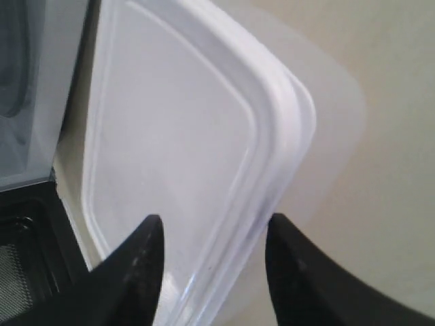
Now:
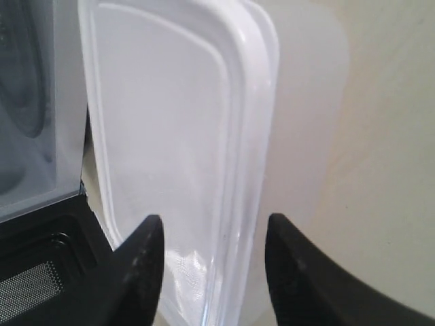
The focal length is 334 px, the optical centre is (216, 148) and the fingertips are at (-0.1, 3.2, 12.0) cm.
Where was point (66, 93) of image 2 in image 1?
[50, 77]
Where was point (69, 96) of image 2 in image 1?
[53, 80]
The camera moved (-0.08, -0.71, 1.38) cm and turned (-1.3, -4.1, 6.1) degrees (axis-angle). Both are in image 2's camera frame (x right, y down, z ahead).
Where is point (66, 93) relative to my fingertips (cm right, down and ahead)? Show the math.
In image 1: (50, 77)
Lens distortion: small
Without the rotation = (50, 77) rotated by (1.3, 4.1, -6.1) degrees = (71, 88)
Parallax in x = 71 - 66 = 5 px, too small to triangulate
Estimated depth ≈ 30.4 cm
Right of the camera ≈ -13.5 cm
Down from the camera ≈ -5.0 cm
Offset = (right, down, depth) - fingertips = (-13.5, -5.0, 30.4) - (-0.1, 3.2, 12.0) = (-13.4, -8.2, 18.4) cm
Between the fingers? no
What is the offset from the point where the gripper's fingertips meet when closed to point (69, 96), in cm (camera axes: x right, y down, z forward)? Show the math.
In image 1: (53, 80)
Lens distortion: small
Without the rotation = (53, 80) rotated by (1.3, 4.1, -6.1) degrees = (75, 90)
Parallax in x = 75 - 69 = 6 px, too small to triangulate
Estimated depth ≈ 30.9 cm
Right of the camera ≈ -13.4 cm
Down from the camera ≈ -4.8 cm
Offset = (right, down, depth) - fingertips = (-13.4, -4.8, 30.9) - (-0.1, 3.2, 12.0) = (-13.3, -8.0, 18.9) cm
Between the fingers? no
